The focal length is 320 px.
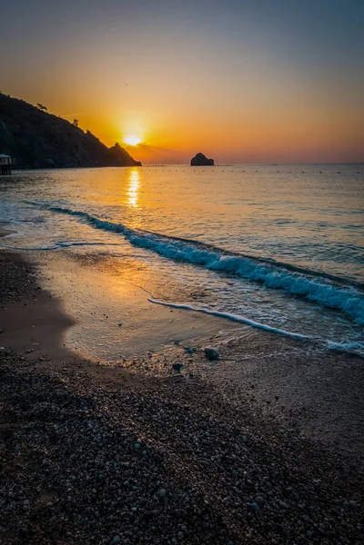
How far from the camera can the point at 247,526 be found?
3.28 meters

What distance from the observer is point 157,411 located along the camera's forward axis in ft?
16.3

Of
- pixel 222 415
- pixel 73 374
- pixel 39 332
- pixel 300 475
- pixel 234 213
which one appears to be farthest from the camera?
pixel 234 213

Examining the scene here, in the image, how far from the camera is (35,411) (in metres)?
4.82

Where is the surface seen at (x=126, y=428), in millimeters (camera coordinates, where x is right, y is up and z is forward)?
(-779, -2171, 4500)

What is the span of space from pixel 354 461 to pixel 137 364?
3811 millimetres

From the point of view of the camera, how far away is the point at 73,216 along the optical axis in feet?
87.5

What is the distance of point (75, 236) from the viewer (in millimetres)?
18984

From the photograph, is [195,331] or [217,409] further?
[195,331]

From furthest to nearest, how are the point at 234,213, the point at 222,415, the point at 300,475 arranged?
the point at 234,213 → the point at 222,415 → the point at 300,475

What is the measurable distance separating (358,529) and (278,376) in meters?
2.82

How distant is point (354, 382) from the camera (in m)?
5.92

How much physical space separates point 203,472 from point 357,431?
250 cm

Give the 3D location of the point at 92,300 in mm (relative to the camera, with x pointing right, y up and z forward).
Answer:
(-2643, -819, 9539)

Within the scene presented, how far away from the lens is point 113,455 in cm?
403

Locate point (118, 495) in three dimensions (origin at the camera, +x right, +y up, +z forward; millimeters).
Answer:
(-686, -2423, 3508)

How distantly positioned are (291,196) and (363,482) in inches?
1792

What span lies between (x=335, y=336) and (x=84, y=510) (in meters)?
6.48

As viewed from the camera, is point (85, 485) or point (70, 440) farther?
point (70, 440)

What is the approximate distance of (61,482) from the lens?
3.67 metres

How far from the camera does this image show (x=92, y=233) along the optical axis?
20.2 m

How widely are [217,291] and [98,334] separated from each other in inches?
181
